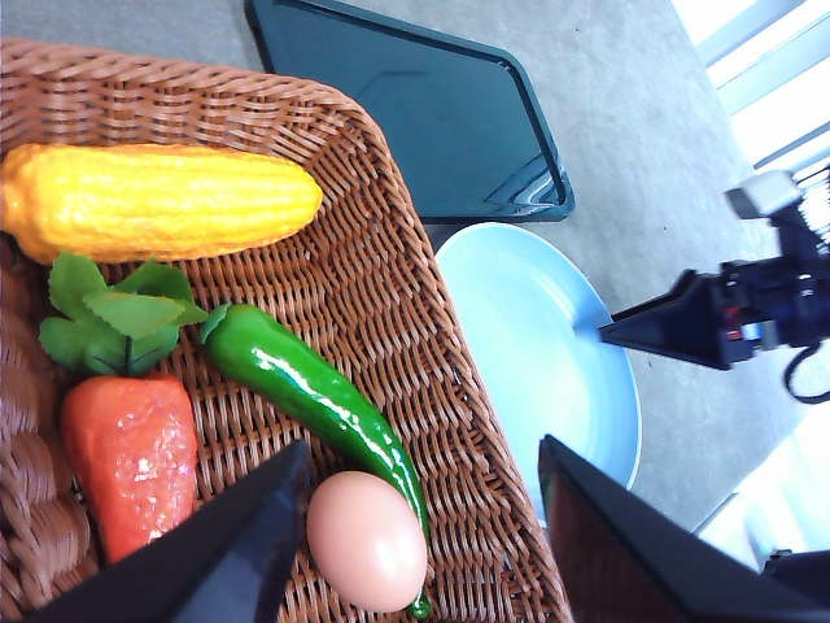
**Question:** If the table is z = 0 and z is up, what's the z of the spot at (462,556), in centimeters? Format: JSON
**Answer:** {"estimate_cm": 3.0}

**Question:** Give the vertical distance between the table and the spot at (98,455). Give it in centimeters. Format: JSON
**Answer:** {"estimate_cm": 4.6}

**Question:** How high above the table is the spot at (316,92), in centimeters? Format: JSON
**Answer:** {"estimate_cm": 6.5}

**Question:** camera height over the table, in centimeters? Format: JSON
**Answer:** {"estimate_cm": 26.4}

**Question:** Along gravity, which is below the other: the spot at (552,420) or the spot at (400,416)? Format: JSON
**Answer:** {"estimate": "spot at (552,420)"}

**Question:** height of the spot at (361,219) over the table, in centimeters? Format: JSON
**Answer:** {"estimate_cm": 4.3}

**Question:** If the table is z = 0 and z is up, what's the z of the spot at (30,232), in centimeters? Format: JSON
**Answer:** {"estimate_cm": 4.9}

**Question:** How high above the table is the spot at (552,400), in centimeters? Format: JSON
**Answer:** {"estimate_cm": 0.0}

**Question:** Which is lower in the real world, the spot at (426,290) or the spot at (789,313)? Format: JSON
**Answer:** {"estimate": "spot at (426,290)"}

